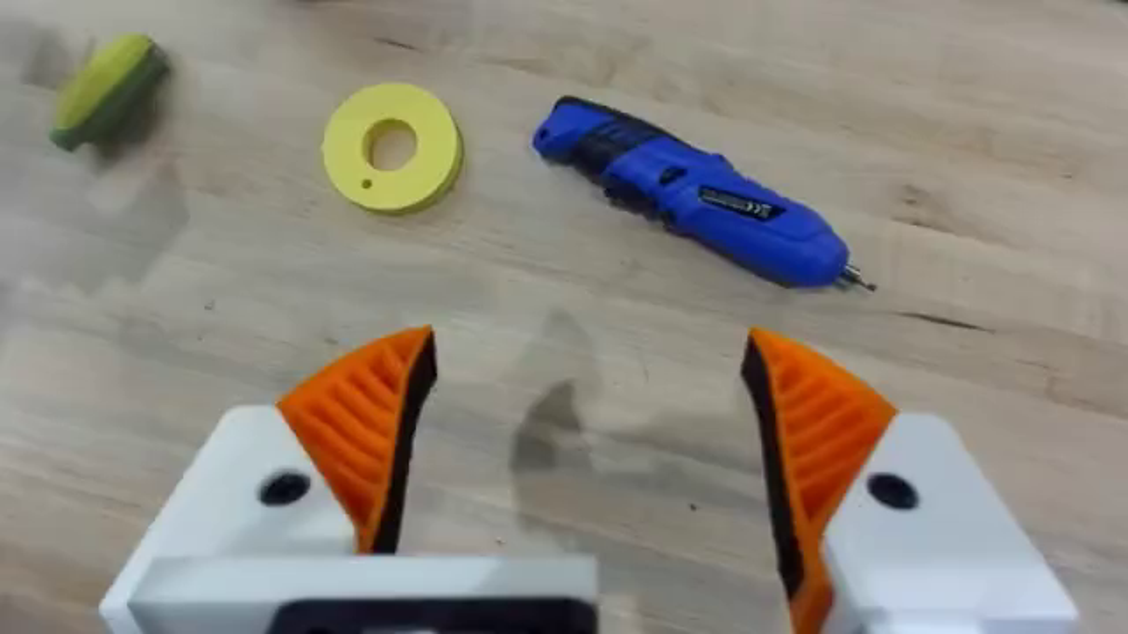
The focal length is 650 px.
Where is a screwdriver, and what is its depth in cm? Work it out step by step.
Location: (695, 191)
Edge pixels: (545, 119), (857, 275)
Size in the image = √((857 - 545)² + (275 - 119)²) = 349 px
Actual size ≈ 22.3 cm
Distance from the camera = focal length × actual size / size in the image = 650 × 22.3 / 349 = 41.5 cm
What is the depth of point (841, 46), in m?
0.443
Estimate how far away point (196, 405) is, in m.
0.416
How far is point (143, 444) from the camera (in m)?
0.413
